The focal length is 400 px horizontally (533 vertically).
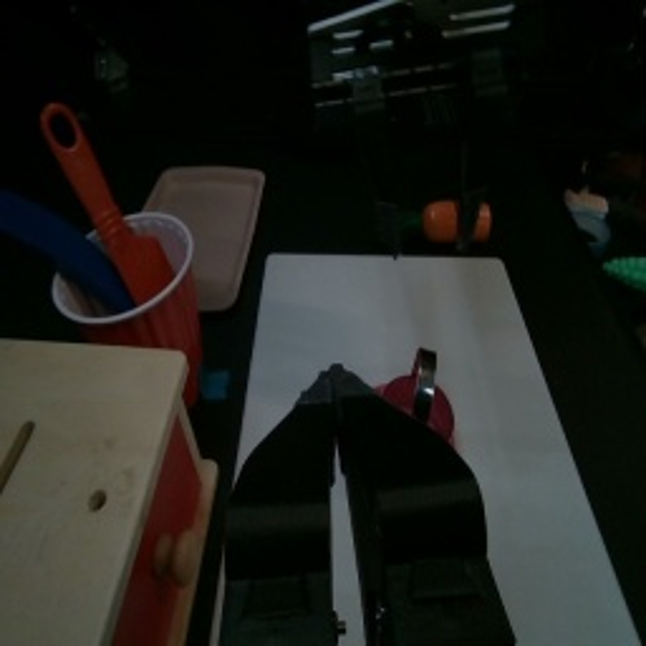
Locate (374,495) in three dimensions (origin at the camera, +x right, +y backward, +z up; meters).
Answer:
(0.010, -0.082, -0.026)

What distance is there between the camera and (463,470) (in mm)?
78

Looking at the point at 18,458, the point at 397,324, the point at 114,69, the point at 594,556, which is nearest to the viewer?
the point at 18,458

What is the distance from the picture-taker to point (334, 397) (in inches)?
4.74

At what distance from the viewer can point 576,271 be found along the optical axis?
1.428 feet

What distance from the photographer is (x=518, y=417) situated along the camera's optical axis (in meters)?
0.333

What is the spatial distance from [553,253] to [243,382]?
36.5cm

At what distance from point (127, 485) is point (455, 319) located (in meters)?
0.313

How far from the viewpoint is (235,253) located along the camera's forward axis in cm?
44.9

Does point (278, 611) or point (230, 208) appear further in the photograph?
point (230, 208)

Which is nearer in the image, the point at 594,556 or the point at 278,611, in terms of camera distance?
the point at 278,611

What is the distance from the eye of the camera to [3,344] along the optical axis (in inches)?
9.11

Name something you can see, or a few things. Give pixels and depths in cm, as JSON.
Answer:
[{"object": "pink tray", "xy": [210, 208], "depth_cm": 49.9}]

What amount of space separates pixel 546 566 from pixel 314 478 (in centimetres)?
26.5

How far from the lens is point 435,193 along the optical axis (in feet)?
1.676

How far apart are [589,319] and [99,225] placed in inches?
17.57

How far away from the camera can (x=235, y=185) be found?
0.525 meters

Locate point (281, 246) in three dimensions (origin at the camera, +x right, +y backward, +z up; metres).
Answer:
(-0.051, -0.457, 0.072)
